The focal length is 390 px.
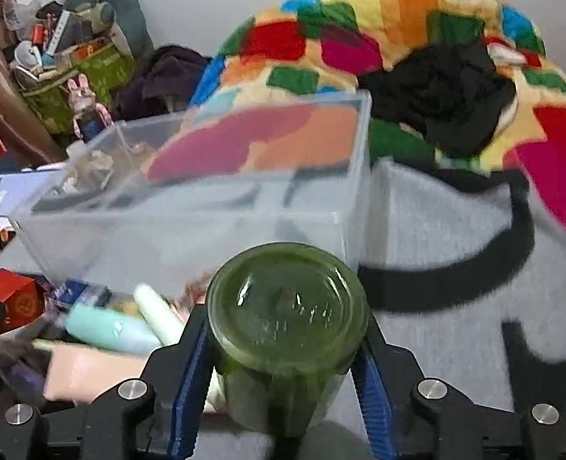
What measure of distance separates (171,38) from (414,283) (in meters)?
1.98

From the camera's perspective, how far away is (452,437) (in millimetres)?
61

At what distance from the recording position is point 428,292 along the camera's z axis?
21.8cm

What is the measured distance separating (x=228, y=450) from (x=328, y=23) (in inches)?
34.82

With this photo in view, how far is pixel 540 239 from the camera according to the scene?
8.64 inches

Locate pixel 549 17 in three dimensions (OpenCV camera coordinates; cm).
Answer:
(125.6, -97.8, 129.2)

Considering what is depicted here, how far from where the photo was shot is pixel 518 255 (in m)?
0.22

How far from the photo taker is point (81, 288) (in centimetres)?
27.2

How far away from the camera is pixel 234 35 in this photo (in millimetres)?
878

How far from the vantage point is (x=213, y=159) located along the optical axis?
361 mm

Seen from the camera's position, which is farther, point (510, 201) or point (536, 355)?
point (510, 201)

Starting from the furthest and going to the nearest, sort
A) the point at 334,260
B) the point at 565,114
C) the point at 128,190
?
1. the point at 565,114
2. the point at 128,190
3. the point at 334,260

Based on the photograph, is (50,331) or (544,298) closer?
(544,298)

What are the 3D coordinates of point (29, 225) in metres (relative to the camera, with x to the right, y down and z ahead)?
(-0.191, -0.002, 0.249)

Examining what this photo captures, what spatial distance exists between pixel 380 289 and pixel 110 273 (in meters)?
0.19

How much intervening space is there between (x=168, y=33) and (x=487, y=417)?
6.894 feet

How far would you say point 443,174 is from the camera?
0.28 metres

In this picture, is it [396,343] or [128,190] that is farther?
[128,190]

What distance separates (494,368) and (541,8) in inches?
74.65

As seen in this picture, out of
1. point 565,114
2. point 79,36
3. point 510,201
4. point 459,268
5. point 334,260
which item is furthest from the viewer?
point 79,36

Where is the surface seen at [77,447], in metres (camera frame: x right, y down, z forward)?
(-0.041, 0.044, 0.061)

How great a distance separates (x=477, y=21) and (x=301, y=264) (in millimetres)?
909

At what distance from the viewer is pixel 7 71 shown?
156.4 centimetres
